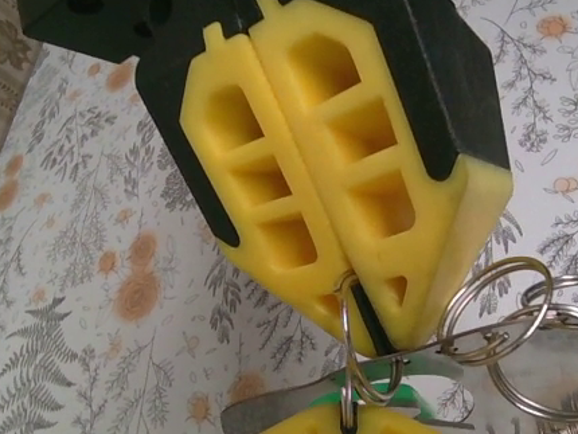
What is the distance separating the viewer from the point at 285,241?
0.10 metres

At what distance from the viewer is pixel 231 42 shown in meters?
0.09

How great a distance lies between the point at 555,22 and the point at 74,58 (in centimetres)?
55.4

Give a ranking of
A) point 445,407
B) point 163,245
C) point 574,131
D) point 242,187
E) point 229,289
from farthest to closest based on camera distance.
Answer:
point 163,245 > point 229,289 > point 574,131 > point 445,407 > point 242,187

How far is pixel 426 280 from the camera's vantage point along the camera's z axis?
86mm

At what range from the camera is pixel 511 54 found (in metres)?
0.36

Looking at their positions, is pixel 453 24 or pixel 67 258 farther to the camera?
pixel 67 258

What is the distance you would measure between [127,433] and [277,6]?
1.201ft

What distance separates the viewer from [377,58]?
0.08 m

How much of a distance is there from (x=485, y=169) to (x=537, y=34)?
0.33 m

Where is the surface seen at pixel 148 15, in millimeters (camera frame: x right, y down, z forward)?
(-26, -38, 104)

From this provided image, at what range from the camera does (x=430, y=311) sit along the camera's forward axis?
0.09m

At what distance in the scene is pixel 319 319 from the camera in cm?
9.8

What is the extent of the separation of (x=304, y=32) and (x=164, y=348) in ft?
1.15

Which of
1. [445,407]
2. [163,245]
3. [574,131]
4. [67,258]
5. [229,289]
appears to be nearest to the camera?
[445,407]

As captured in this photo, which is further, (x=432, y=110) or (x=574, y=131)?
(x=574, y=131)

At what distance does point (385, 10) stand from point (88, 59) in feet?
2.15

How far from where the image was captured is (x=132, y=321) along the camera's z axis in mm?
424

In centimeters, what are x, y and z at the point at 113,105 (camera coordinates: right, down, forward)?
(-18.6, -11.8, 58.3)

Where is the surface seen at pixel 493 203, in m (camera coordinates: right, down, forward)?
(0.037, -0.002, 0.091)

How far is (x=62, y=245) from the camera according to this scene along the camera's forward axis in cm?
51.4

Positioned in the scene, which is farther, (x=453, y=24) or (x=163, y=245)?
(x=163, y=245)
